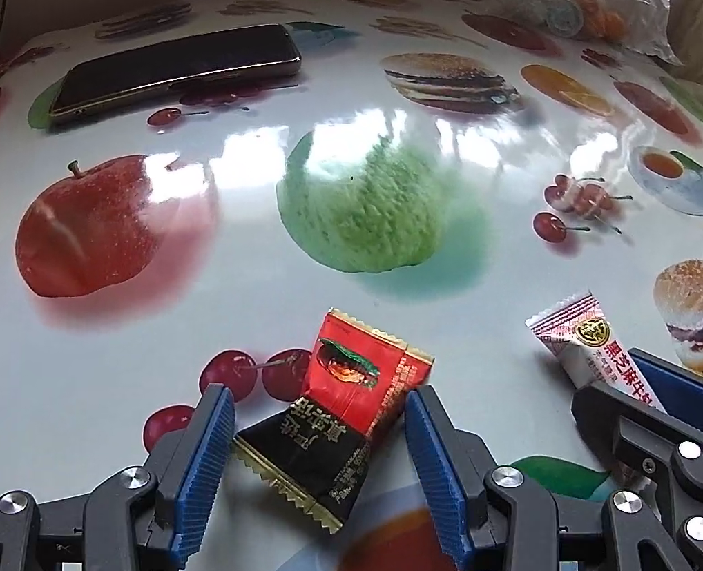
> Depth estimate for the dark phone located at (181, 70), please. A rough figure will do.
9 inches.
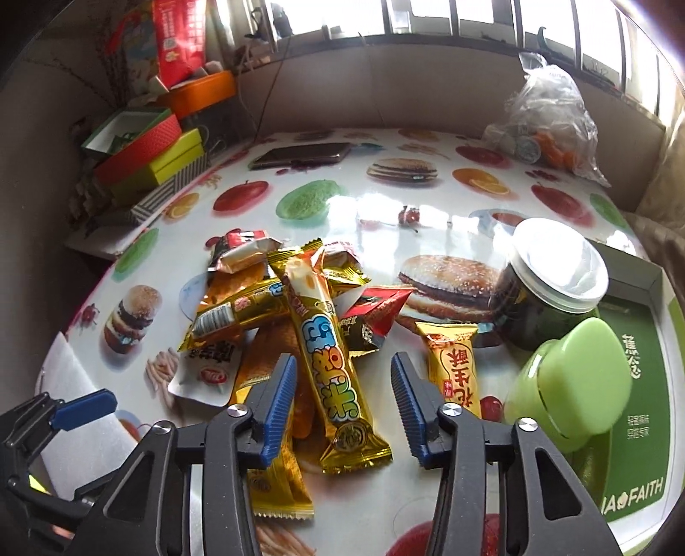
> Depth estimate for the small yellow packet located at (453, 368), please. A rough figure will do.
5 inches.
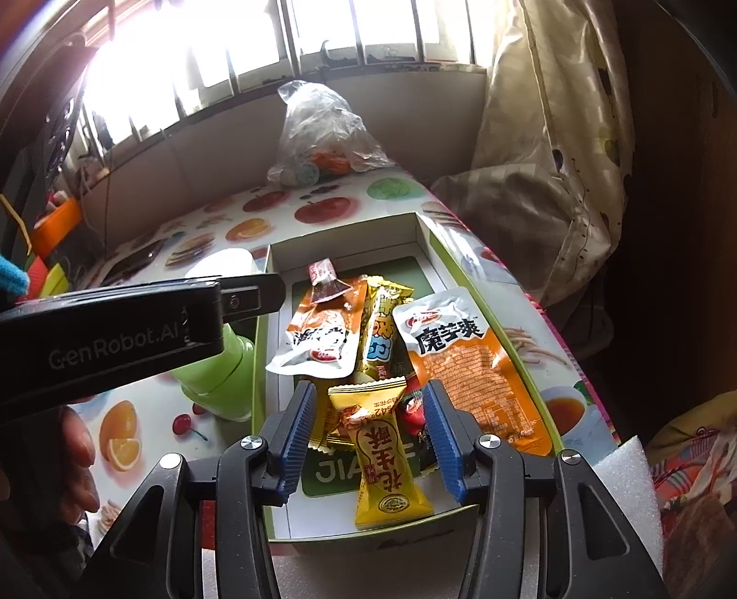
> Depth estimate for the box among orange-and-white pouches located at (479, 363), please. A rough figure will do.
6 inches.
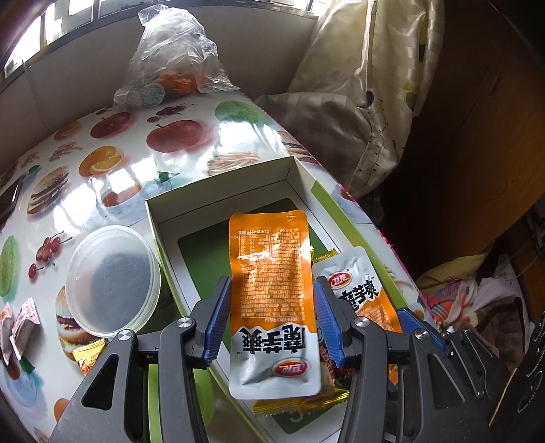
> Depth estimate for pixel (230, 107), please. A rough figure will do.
12 inches.
